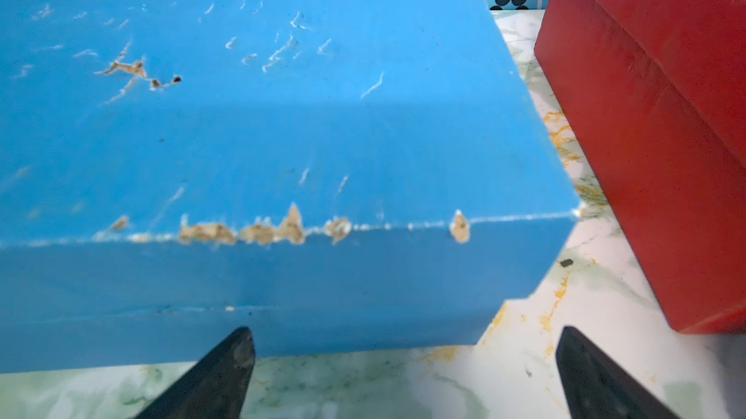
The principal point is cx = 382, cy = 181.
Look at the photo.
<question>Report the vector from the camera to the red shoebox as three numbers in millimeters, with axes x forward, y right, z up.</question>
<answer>(148, 135, 51)</answer>
